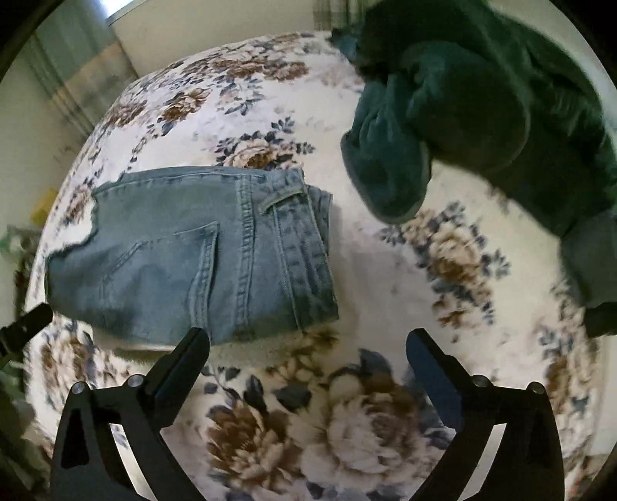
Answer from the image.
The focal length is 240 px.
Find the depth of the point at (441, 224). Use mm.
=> 349 mm
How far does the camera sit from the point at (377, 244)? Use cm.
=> 34.5 cm
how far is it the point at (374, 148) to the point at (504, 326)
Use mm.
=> 379 mm
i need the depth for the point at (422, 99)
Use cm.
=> 27.2 cm
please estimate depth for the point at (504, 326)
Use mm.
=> 281 mm
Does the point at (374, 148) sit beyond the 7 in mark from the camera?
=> Yes
